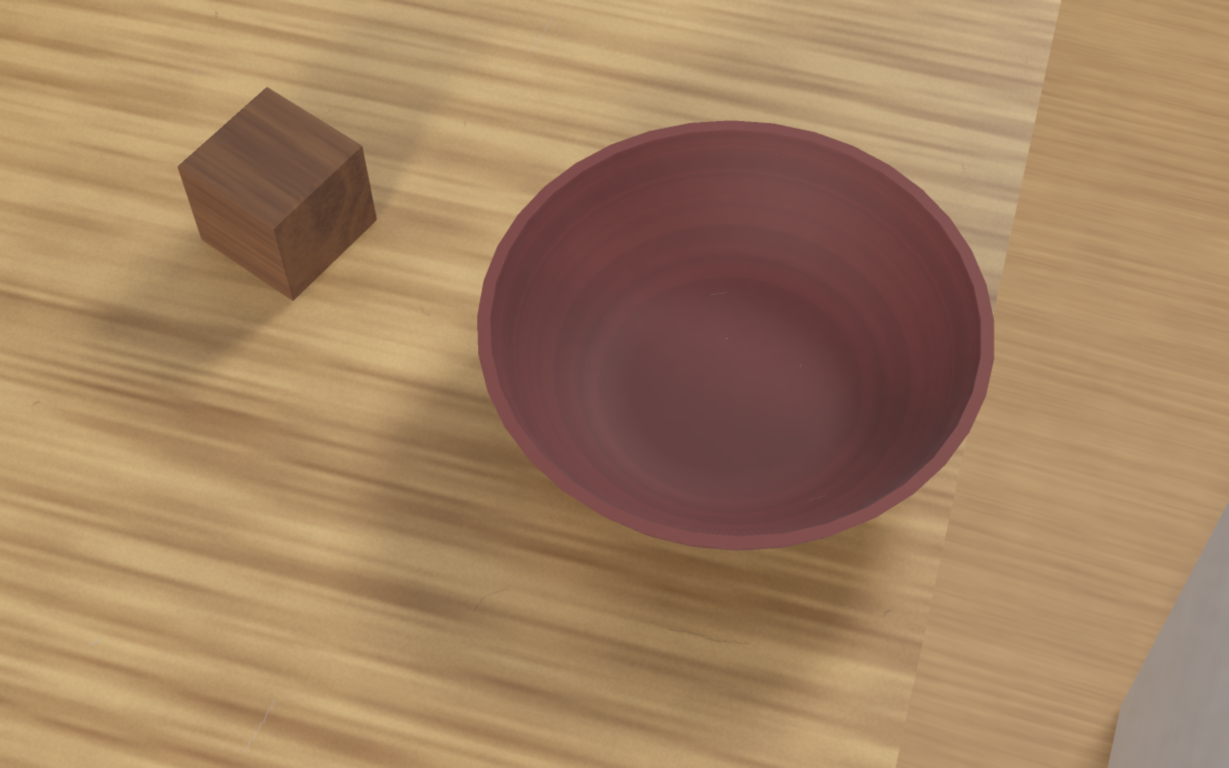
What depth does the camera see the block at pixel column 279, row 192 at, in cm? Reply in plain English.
45.4 cm.
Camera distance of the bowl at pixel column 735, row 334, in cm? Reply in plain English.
Close to 46.4 cm.
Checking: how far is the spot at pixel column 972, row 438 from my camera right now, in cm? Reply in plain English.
Estimated at 136.6 cm.
